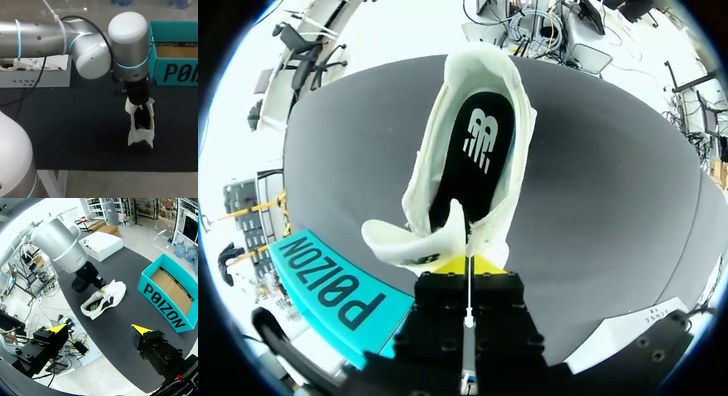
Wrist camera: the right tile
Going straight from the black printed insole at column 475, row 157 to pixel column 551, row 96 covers 0.129 m.
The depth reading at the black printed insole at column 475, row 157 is 0.162 m.
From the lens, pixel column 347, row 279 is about 0.253 m away.
